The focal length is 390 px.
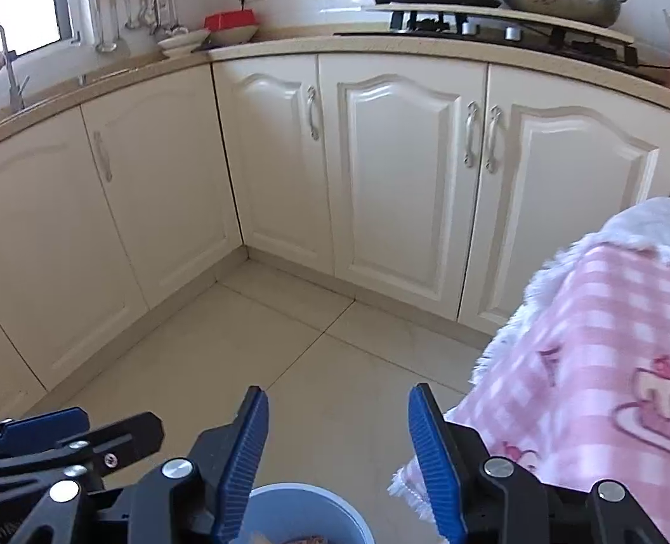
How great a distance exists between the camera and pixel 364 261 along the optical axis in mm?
1113

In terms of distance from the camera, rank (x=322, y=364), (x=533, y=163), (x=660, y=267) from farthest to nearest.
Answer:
(x=322, y=364), (x=533, y=163), (x=660, y=267)

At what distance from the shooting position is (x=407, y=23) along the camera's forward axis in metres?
0.876

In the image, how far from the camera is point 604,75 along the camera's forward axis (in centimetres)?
49.8

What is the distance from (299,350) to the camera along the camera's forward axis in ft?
3.578

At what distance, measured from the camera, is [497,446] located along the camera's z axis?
8.24 inches

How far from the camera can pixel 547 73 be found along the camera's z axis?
56.9 centimetres

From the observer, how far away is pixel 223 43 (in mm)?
1395

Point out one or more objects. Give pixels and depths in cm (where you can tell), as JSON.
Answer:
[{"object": "sink tap", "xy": [13, 85]}, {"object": "pink checked tablecloth", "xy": [653, 348], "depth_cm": 12.8}]

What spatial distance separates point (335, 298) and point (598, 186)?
859 millimetres

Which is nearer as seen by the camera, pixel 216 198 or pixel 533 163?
pixel 533 163

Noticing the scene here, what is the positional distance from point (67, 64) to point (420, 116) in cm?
130.8

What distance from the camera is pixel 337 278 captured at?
123.4cm

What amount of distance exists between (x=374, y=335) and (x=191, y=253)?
64.1 cm

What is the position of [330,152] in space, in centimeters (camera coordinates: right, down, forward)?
(-1.2, -30.7, 97.4)

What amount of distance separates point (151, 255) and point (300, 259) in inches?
18.82

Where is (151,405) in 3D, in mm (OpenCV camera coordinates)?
(-507, 360, 947)

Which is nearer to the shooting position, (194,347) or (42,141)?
(42,141)
